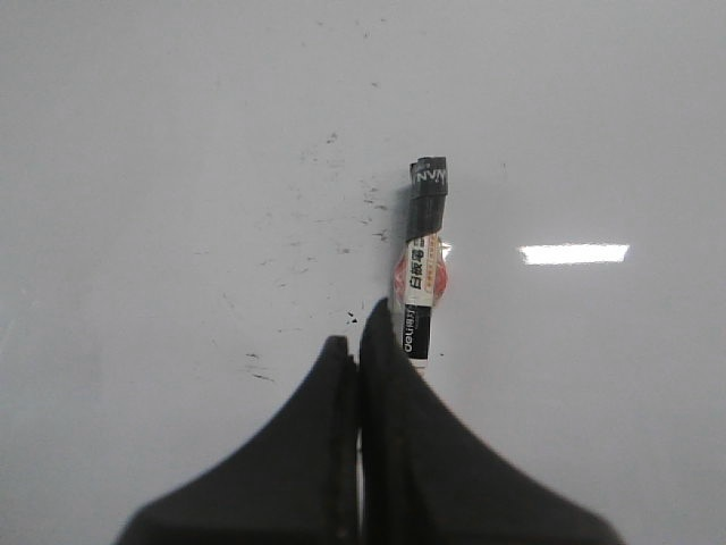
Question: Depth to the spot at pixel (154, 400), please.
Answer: It's about 32.2 cm away.

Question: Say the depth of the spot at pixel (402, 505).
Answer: 6.9 cm.

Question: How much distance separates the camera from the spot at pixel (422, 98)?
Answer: Roughly 33.2 cm from the viewpoint.

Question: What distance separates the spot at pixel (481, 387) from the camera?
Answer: It's about 31.2 cm away.

